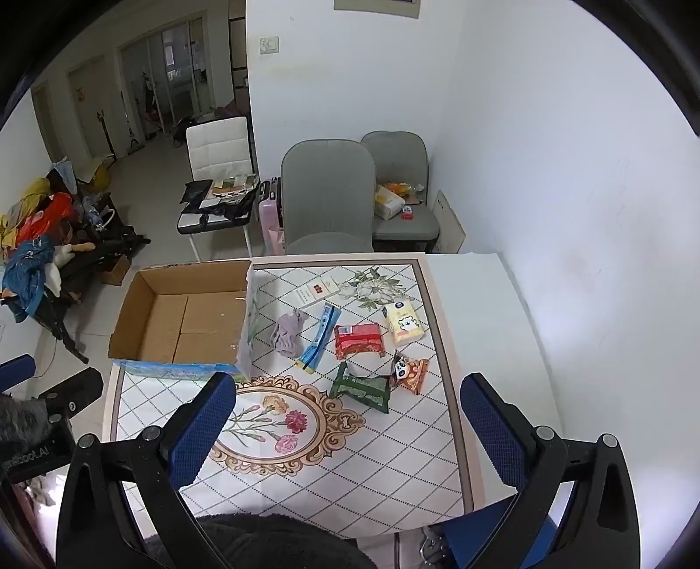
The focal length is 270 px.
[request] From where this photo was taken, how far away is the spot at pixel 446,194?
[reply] Roughly 123.5 centimeters
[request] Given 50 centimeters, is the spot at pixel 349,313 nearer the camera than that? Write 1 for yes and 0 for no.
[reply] 0
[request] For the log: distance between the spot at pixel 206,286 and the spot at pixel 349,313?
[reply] Roughly 37.4 centimeters
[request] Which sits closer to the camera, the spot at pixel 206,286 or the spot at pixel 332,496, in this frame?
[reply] The spot at pixel 332,496
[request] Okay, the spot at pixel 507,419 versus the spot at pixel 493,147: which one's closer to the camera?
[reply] The spot at pixel 507,419
